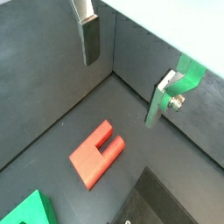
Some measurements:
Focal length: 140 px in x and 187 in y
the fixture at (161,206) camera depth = 24 cm
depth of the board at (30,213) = 20 cm
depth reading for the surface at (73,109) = 36 cm
